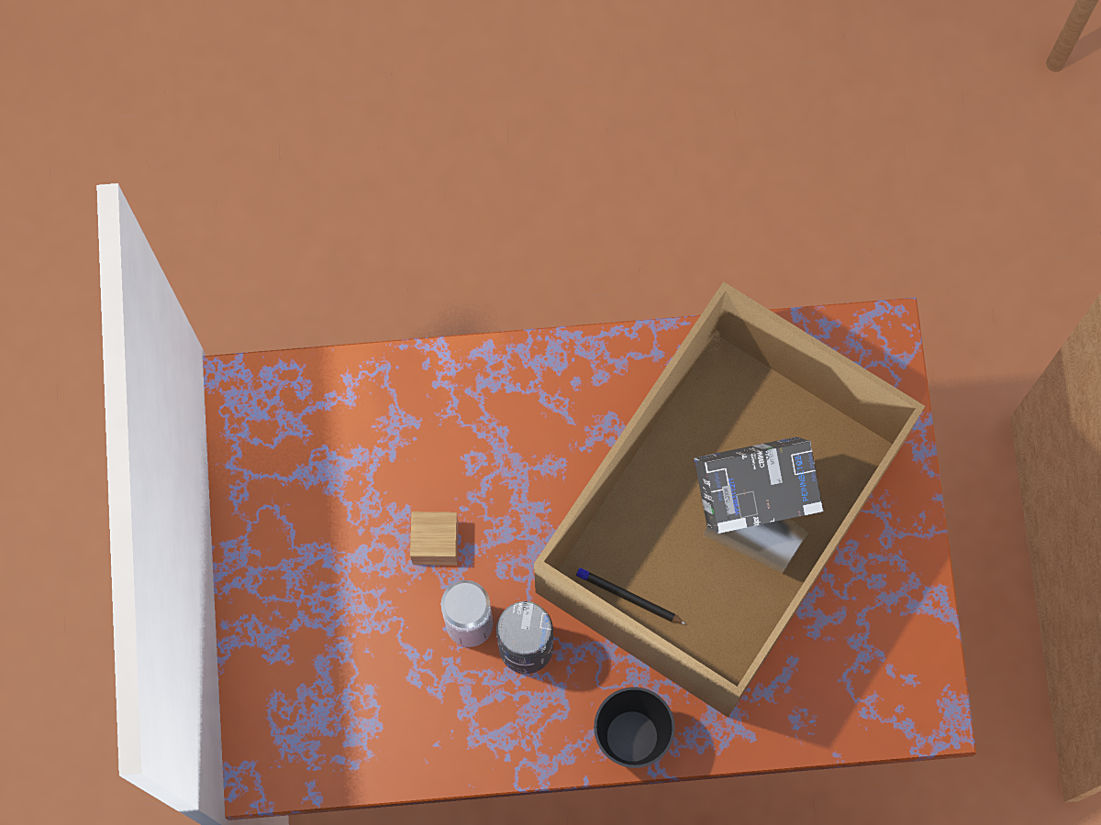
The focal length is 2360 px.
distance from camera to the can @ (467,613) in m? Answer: 2.55
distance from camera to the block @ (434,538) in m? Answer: 2.66
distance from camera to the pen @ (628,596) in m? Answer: 2.68
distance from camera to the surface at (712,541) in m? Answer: 2.71
